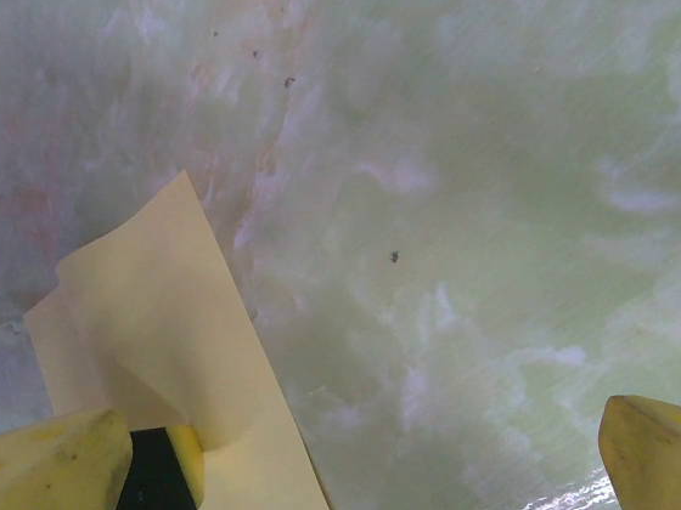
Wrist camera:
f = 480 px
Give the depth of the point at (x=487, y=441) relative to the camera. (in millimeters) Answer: 145 millimeters.
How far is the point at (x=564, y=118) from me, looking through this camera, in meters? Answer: 0.119 meters.
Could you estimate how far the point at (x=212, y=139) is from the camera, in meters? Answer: 0.190 meters.
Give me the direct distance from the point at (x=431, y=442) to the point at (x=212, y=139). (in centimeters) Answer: 14.0 centimeters.
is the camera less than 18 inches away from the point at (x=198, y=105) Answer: Yep.
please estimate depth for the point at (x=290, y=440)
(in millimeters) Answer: 192 millimeters.
